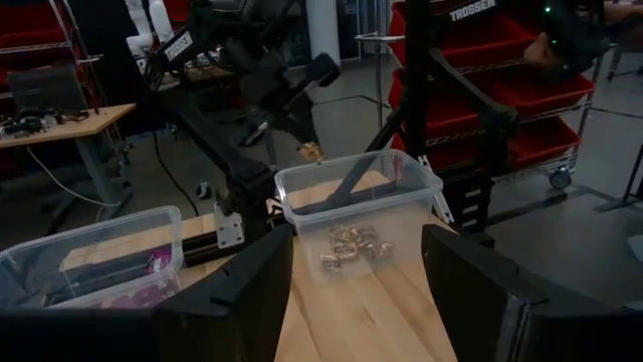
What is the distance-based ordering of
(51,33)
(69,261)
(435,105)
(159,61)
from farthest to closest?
1. (51,33)
2. (435,105)
3. (159,61)
4. (69,261)

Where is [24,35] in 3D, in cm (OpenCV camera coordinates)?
(-233.0, -115.3, 251.6)

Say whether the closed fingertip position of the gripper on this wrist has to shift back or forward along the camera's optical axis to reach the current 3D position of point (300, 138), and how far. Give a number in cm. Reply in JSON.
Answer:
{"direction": "forward", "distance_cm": 37.1}

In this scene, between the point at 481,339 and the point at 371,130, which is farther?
the point at 371,130

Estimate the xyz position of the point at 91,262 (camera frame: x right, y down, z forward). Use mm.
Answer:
(-375, 128, 521)

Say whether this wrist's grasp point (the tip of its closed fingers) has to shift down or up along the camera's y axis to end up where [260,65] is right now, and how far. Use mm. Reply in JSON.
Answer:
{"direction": "up", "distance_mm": 182}

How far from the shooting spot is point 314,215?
1.519ft

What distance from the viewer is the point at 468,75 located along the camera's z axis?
1666 millimetres

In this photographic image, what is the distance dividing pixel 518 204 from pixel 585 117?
2.203 ft

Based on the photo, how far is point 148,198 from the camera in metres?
2.655

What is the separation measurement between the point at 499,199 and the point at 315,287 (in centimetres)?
208.5

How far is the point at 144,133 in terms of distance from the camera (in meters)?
3.559

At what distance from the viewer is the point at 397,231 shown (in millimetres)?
535

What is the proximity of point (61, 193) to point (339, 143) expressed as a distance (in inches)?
96.46

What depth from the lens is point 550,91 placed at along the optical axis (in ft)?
6.076

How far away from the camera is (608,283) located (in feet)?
4.994

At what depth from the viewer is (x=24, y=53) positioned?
8.433 ft

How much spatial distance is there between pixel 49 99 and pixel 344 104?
10.327 feet

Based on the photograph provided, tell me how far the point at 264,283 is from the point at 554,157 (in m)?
2.514

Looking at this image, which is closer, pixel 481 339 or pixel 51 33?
pixel 481 339

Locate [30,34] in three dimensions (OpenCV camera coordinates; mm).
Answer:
(-2298, -1169, 2531)

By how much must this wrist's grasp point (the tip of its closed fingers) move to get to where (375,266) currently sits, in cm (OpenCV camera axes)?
(7.9, 12.5, 45.5)

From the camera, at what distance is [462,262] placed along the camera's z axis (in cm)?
7.9

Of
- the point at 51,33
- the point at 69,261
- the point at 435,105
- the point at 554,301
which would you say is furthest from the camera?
the point at 51,33

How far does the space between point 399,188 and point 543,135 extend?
6.369ft

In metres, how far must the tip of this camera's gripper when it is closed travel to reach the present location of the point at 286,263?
0.026

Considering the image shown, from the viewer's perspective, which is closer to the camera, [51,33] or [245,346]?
[245,346]
